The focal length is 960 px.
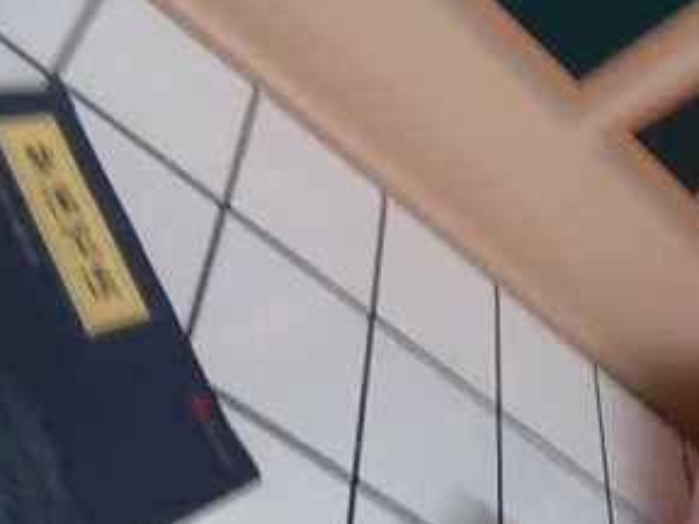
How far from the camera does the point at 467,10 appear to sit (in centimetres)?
52.1

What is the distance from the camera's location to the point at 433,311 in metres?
0.543

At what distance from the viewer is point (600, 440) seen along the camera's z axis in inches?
24.08

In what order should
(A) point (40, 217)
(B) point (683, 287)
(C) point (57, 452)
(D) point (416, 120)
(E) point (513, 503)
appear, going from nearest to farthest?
(C) point (57, 452) → (A) point (40, 217) → (E) point (513, 503) → (D) point (416, 120) → (B) point (683, 287)

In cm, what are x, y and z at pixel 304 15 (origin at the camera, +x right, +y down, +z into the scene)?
(-2.5, -13.4, 52.5)

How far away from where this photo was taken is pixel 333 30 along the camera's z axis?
53.1cm

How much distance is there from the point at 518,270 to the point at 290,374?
0.257 m

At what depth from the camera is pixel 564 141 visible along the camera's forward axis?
0.575 metres

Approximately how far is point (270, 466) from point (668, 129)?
12.49 inches

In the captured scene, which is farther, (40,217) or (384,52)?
(384,52)

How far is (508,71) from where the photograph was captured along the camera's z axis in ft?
1.789

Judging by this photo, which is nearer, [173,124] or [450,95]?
[173,124]

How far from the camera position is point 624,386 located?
71.5cm

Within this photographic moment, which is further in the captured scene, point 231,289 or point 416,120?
point 416,120

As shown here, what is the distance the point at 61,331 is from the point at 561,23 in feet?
1.065

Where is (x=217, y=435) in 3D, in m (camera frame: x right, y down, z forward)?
(-0.051, 0.066, 0.362)

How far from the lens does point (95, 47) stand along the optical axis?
44.1 centimetres

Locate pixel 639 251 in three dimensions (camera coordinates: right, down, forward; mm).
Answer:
(182, -7, 629)

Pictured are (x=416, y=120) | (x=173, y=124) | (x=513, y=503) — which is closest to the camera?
(x=173, y=124)

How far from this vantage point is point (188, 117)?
0.465 meters

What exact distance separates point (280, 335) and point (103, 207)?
0.106m

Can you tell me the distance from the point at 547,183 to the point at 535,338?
97 mm

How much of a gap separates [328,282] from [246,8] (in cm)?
16.0
